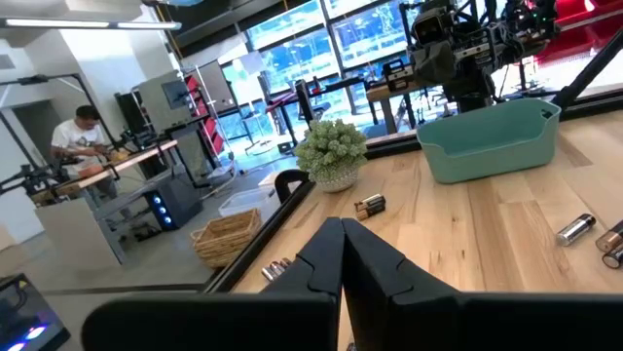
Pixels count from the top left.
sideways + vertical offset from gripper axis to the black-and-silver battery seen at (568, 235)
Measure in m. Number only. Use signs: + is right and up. (0.250, -0.109)
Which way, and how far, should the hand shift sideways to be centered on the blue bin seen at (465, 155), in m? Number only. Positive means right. 0.225
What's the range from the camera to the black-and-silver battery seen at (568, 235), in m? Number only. 0.321
